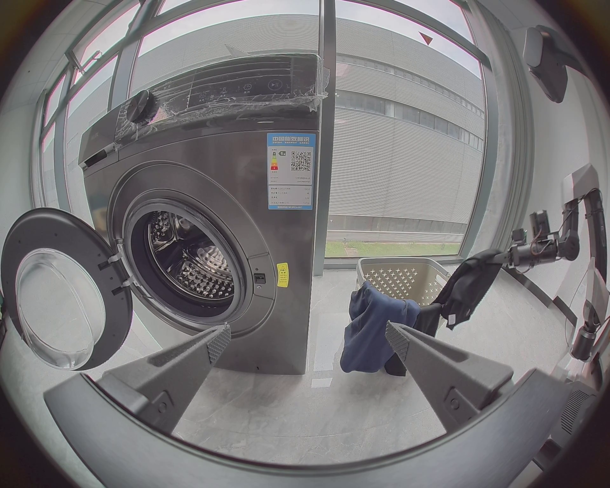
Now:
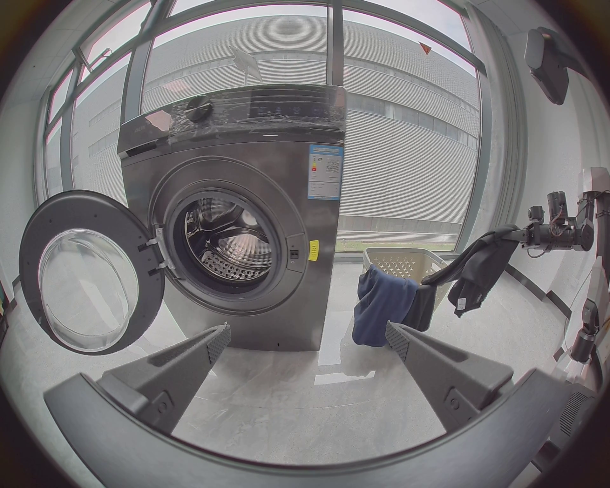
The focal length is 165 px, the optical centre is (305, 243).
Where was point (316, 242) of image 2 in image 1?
[285, 265]
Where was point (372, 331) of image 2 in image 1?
[364, 357]
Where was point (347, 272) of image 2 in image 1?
[342, 280]
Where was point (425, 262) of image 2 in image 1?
[428, 273]
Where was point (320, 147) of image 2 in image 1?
[282, 135]
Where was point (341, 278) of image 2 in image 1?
[335, 289]
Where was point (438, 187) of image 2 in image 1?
[442, 187]
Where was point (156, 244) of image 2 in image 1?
[119, 261]
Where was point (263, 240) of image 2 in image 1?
hidden
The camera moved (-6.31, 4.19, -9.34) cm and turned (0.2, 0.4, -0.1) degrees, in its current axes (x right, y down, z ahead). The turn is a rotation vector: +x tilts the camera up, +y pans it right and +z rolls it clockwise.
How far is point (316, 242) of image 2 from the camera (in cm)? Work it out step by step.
In image 1: (285, 265)
Lens distortion: small
Corrected for the turn = (285, 265) rotated by (-0.2, -0.4, 0.1) degrees = (284, 266)
Disparity in x = 284 - 316 = -32 px
Pixels from centre = 284 - 305 = -21 px
Depth = (focal length * move right - pixels from centre * move ahead) / disparity = (165 * (-6.31) - (-21) * (-9.34)) / (-32) = (-1041.15 - 196.14) / (-32) = -1237.29 / (-32) = 38.7 cm
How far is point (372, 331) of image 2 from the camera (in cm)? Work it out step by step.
In image 1: (364, 357)
Lens distortion: too large to triangulate
Depth ≈ 51.9 cm
